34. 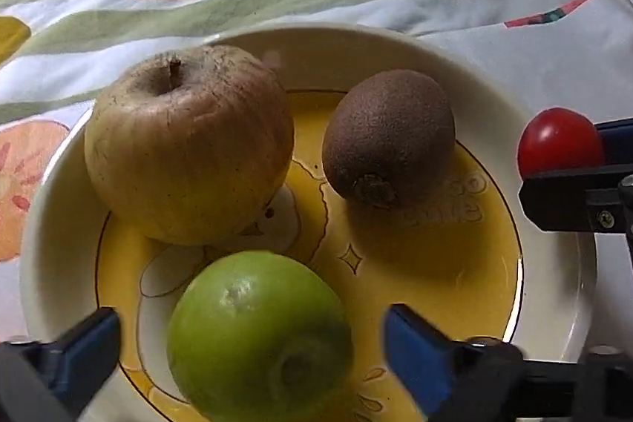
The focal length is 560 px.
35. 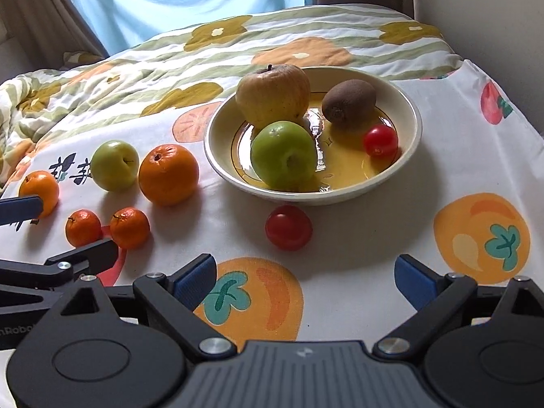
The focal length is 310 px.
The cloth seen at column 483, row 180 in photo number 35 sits 24 cm from the camera.
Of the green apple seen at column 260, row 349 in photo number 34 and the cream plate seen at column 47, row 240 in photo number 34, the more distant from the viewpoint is the cream plate.
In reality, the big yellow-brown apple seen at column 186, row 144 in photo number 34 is 7 cm wide.
